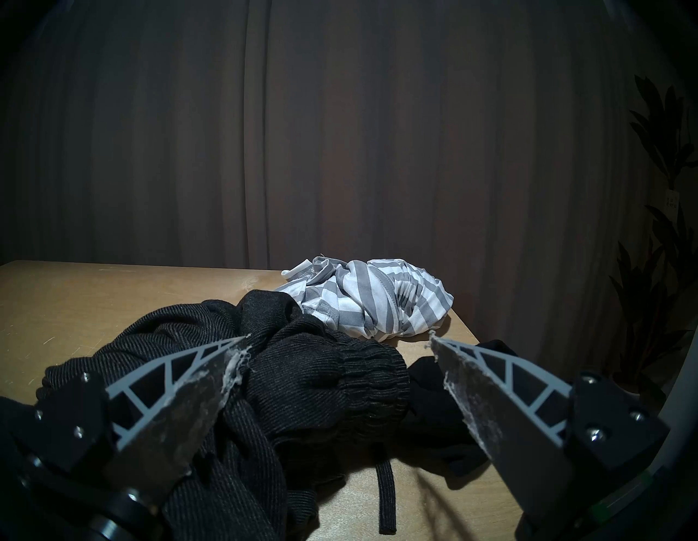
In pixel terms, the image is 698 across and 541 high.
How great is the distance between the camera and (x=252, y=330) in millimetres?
143

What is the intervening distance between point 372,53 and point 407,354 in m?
1.046

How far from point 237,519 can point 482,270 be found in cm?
122.1

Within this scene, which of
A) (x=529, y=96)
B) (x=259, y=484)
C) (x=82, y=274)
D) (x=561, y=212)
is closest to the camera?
(x=259, y=484)

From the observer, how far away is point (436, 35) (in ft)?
2.765

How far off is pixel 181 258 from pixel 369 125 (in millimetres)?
903

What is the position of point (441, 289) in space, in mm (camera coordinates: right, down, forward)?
(120, 25, 326)

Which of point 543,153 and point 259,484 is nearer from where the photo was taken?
point 259,484

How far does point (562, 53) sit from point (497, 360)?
1.432 metres

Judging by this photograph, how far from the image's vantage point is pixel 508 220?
1.014 meters

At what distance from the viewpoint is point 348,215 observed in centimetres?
102.7

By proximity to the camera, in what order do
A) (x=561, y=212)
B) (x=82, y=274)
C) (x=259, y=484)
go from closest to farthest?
(x=259, y=484)
(x=82, y=274)
(x=561, y=212)

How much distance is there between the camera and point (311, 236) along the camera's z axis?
104.7 cm

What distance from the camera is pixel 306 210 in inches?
40.08

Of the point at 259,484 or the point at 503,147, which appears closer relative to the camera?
the point at 259,484

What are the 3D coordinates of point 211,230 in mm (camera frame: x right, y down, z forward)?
(-524, -153, 1011)

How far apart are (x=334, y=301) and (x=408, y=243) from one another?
2.858 feet

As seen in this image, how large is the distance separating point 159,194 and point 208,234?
0.253m

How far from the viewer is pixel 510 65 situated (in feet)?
2.754

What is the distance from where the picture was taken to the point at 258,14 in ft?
2.611

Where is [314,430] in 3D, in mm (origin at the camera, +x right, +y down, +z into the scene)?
(-14, 71, 112)

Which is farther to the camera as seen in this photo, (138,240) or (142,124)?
(138,240)

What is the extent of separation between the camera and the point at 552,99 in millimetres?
858
